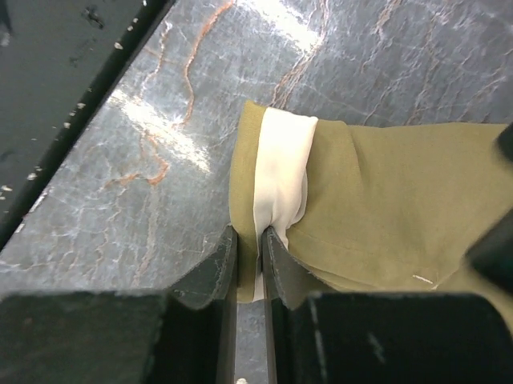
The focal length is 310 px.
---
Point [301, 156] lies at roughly 5 inches from the camera.
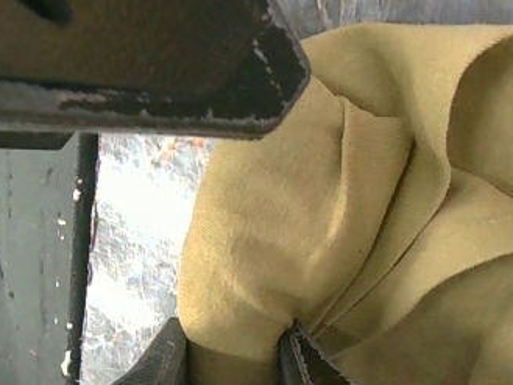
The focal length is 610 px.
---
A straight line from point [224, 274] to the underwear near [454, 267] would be 2 inches long.
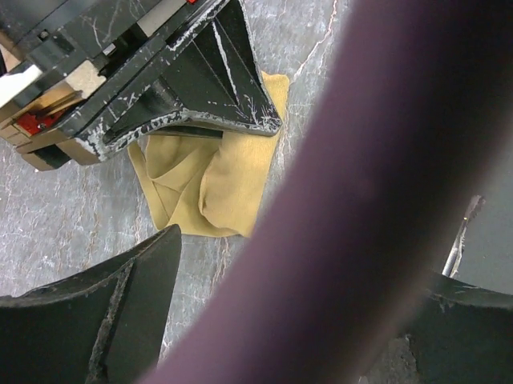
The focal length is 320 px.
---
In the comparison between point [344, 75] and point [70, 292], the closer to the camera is point [70, 292].
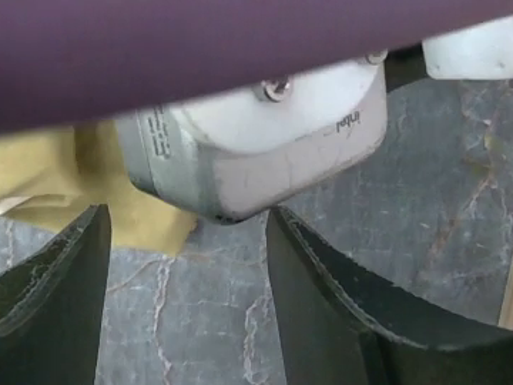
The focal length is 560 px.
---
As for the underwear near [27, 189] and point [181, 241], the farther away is point [181, 241].
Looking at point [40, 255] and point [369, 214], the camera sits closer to point [40, 255].
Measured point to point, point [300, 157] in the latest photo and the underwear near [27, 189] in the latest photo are 6 inches apart.
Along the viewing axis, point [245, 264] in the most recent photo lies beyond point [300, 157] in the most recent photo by 6 inches.
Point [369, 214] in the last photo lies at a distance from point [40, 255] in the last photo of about 6 inches.
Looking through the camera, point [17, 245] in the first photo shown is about 6 inches away.
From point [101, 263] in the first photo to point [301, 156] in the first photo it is 5 inches.
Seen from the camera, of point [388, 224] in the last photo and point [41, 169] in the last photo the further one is point [388, 224] in the last photo.
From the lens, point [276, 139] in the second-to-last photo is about 8 inches away.
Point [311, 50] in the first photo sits 5 inches from the camera.
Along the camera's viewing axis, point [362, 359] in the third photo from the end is 5 inches out.
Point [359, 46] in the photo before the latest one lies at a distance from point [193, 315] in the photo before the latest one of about 9 inches.
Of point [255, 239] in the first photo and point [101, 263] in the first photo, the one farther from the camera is point [101, 263] in the first photo.
